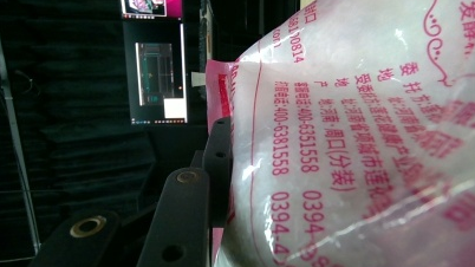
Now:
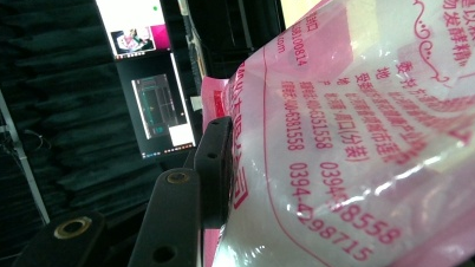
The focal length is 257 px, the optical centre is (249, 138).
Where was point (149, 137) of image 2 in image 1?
[142, 104]
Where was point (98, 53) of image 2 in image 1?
[107, 8]
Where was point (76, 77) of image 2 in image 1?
[79, 27]
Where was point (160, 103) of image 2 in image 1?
[160, 72]
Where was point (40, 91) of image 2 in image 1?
[39, 34]
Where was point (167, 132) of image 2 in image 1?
[161, 103]
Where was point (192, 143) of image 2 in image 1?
[184, 119]
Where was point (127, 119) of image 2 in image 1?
[123, 82]
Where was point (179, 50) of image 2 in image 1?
[189, 22]
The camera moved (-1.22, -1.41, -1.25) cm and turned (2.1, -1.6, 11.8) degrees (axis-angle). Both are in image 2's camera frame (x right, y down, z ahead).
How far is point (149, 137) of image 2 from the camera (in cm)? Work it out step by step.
Same point in image 1: (142, 104)
Lens distortion: small
Corrected for the turn = (142, 104) rotated by (-2.1, 1.6, -11.8) degrees = (147, 135)
Parallax in x = 147 − 149 = -2 px, too small to triangulate
Estimated depth ≈ 213.9 cm
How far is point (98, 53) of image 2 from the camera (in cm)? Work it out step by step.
Same point in image 1: (107, 8)
Lens distortion: small
Corrected for the turn = (107, 8) rotated by (-2.1, 1.6, -11.8) degrees = (97, 51)
Parallax in y = 51 − 53 = -2 px, too small to triangulate
Estimated depth ≈ 248.1 cm
